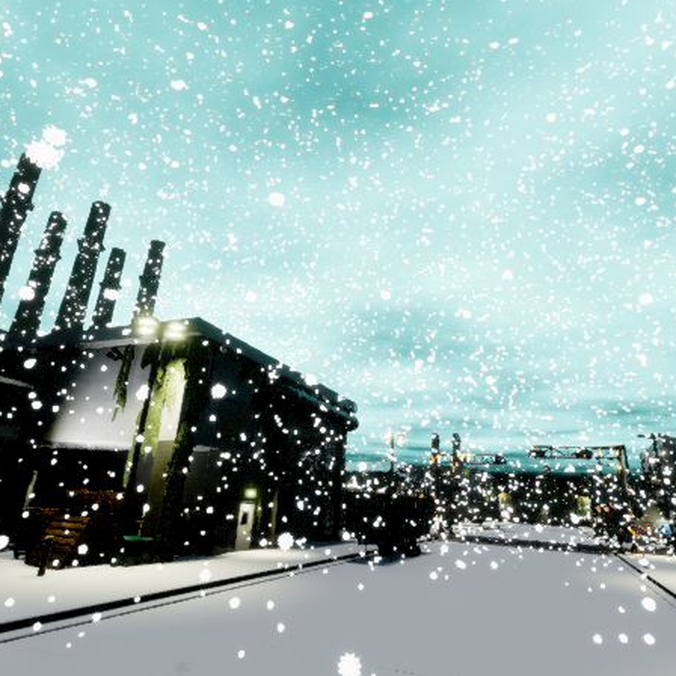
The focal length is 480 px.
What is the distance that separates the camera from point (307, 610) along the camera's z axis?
15.2 metres

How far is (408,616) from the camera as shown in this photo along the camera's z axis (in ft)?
49.9

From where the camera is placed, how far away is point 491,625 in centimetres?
1474

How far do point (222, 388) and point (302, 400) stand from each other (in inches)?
1069

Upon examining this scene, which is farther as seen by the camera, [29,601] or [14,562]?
[14,562]

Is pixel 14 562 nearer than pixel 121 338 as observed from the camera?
Yes

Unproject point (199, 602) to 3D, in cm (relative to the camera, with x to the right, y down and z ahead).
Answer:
(-422, 800, 1527)

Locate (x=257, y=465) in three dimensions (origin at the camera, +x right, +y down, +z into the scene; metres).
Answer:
(-4.84, 7.51, 29.26)

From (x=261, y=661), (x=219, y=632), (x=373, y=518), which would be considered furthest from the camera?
(x=373, y=518)

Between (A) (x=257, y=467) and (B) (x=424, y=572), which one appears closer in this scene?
(B) (x=424, y=572)

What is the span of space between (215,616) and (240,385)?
15.4 m

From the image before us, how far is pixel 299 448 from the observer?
113ft

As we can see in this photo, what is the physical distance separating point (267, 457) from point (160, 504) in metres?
9.26

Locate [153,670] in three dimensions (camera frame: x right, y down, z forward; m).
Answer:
(-3.43, 6.12, 9.38)

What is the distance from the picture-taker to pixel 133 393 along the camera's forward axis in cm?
2467

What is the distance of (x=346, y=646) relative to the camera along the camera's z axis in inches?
461

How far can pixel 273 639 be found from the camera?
11938 mm

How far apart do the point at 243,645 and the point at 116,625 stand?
11.1ft

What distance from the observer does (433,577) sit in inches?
276

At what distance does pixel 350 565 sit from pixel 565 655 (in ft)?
51.7

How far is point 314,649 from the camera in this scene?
37.1 ft

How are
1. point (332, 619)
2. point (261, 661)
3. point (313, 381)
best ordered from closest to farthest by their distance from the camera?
point (313, 381), point (261, 661), point (332, 619)

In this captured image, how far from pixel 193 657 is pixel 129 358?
17.9 meters
